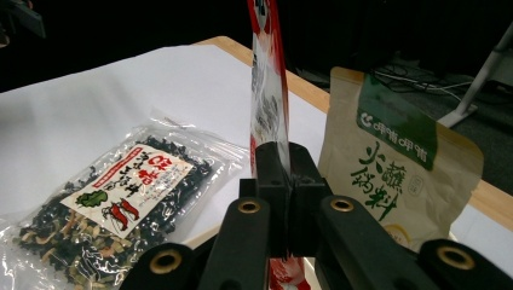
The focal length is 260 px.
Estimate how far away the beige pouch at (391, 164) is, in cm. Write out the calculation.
Real size ~ 12.2 cm
Endpoints: (327, 123), (462, 209)
Size in pixels = sqrt((462 - 327)**2 + (209 - 123)**2) = 160 px
Distance = focal length * real size / size in pixels = 260 * 12.2 / 160 = 19.8 cm
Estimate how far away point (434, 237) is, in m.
0.18
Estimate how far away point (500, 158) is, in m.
1.25
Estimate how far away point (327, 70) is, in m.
1.74
